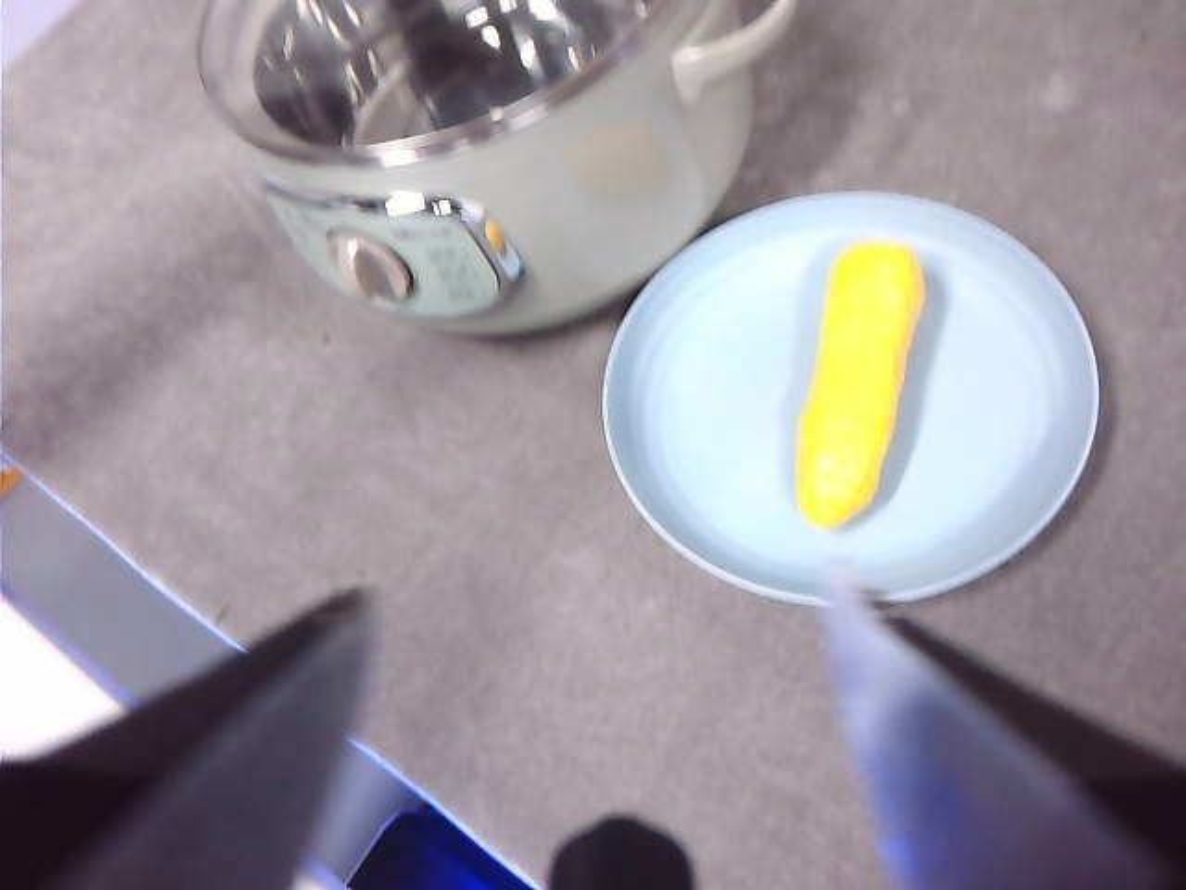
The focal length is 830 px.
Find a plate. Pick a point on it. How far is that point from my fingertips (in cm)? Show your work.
Where the fingertips would meet: pixel (607, 603), depth ≈ 13.4 cm
Plate: pixel (705, 390), depth ≈ 38.9 cm
Ahead = object depth - fingertip depth = 38.9 - 13.4 = 25.5 cm
Right of the fingertips ≈ 4.5 cm
Down from the fingertips ≈ -5.0 cm
Distance = sqrt(ahead^2 + right^2 + down^2) = sqrt(25.5^2 + 4.5^2 + (-5.0)^2) = 26.4 cm
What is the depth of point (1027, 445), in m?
0.34
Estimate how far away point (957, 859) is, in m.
0.05
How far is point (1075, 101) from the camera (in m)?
0.42
